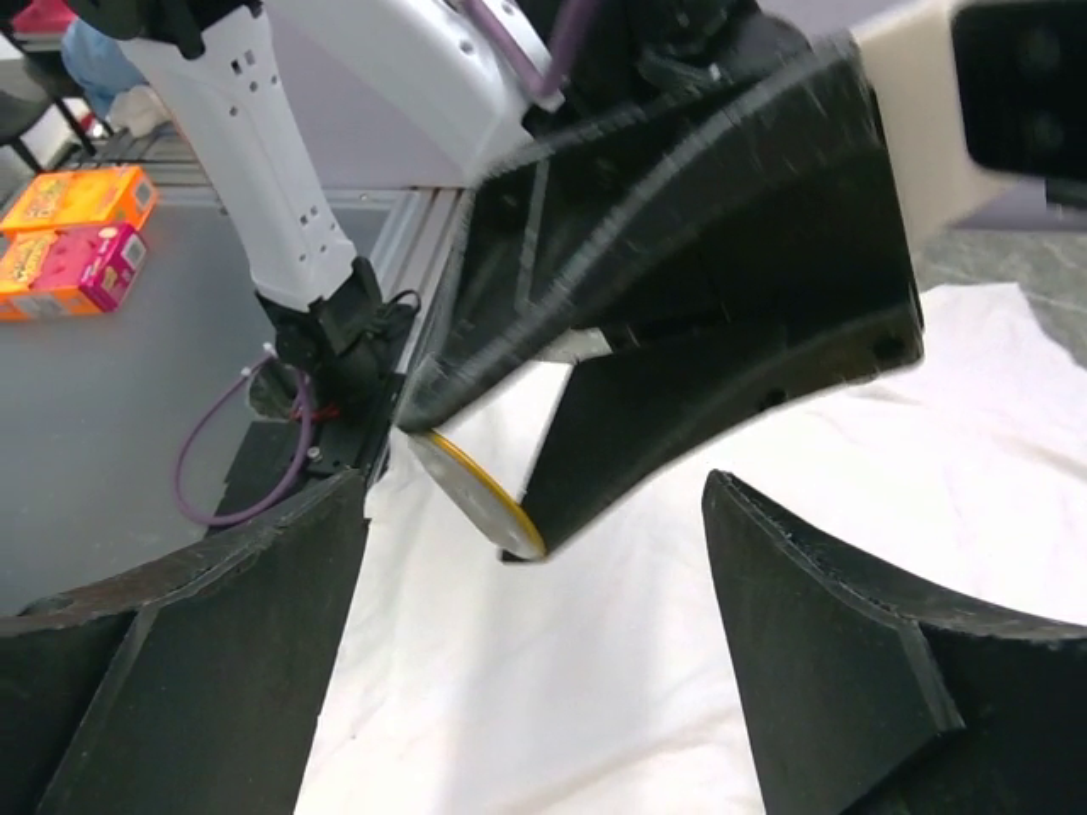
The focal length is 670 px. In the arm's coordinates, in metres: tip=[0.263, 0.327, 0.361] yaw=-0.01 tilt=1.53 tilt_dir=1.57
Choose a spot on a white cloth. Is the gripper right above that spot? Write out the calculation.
White cloth: pixel (564, 686)
Spot straight below the gripper: (542, 528)
Gap right in the picture ≈ -0.018 m (measured parallel to the ground, though from here the point appears right of the landing spot)
Gap up in the picture ≈ 0.044 m (measured parallel to the ground, though from here the point appears below the landing spot)
Picture right, in the arm's axes = (cos(yaw), sin(yaw)) = (cos(-0.01), sin(-0.01)) = (1.000, -0.010)
Picture up, in the arm's axes = (-sin(yaw), cos(yaw)) = (0.010, 1.000)
Move = gap right · picture right + gap up · picture up = -0.018 · (1.000, -0.010) + 0.044 · (0.010, 1.000) = (-0.018, 0.044) m
Goal = tip + move = (0.263, 0.327) + (-0.018, 0.044) = (0.245, 0.371) m
Distance to move = √((-0.018)² + 0.044²) = 0.048 m
Lined up (within 0.02 m)? 0.048 ≥ 0.02, so no
